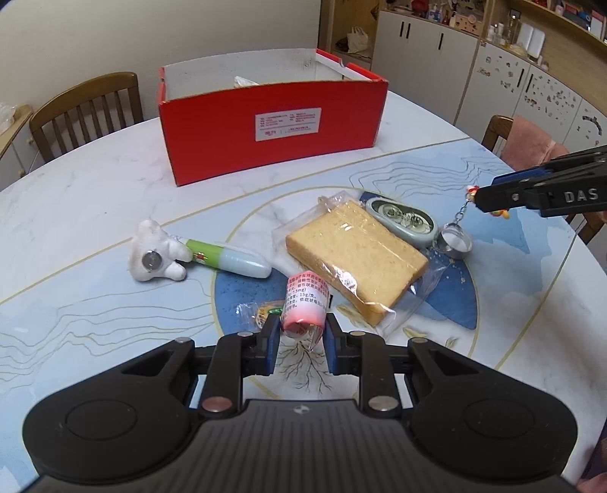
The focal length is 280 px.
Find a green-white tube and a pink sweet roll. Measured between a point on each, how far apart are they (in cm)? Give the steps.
Green-white tube: at (231, 260), depth: about 23.3 cm
Pink sweet roll: at (306, 303), depth: about 13.6 cm
Difference across the image: about 6.3 cm
Depth difference = 23.3 - 13.6 = 9.7 cm
Distance = sqrt(difference across the image^2 + depth difference^2) = sqrt(6.3^2 + 9.7^2) = 11.6 cm
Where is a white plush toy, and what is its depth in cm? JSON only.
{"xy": [152, 256], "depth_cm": 21.5}
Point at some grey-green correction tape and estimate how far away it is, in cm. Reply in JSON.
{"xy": [402, 218], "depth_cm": 28.3}
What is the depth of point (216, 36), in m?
0.868
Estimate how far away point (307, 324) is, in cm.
13.3
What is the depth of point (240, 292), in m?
0.233
